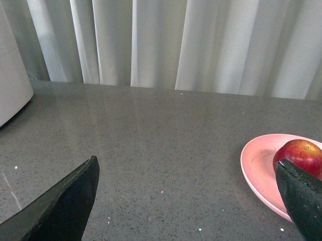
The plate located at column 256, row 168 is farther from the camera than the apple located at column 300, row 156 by 6.2 cm.
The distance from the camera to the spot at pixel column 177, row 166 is 43.4 cm.
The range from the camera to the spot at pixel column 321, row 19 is 55.4 cm.
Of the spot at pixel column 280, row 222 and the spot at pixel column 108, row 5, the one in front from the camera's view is the spot at pixel column 280, row 222.
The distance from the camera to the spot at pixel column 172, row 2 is 61.0 cm.
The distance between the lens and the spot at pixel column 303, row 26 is 57.6 cm.
